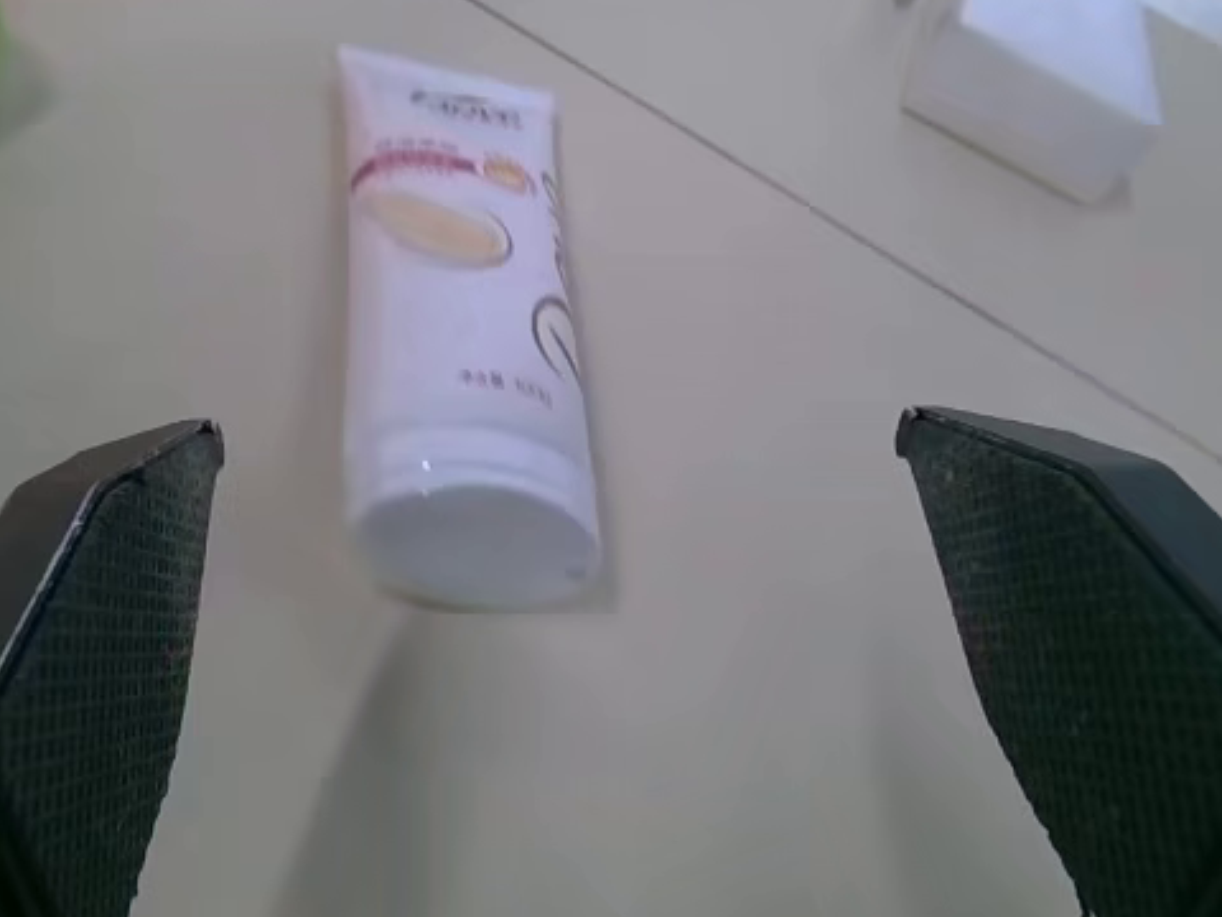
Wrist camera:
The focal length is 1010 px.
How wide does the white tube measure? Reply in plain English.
4.3 cm or so.

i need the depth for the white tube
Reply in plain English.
Depth: 16.1 cm.

